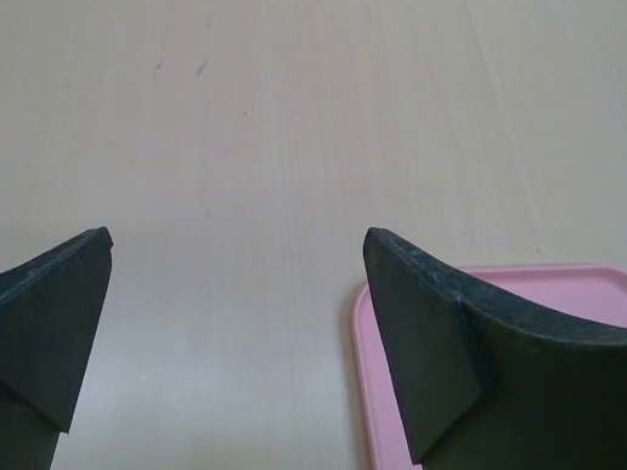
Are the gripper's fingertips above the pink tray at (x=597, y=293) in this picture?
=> Yes.
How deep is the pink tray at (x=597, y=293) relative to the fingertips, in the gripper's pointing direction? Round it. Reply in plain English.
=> 7 centimetres ahead.
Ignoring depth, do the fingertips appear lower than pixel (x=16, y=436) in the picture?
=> No.
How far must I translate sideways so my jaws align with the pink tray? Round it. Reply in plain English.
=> Around 24 centimetres right.
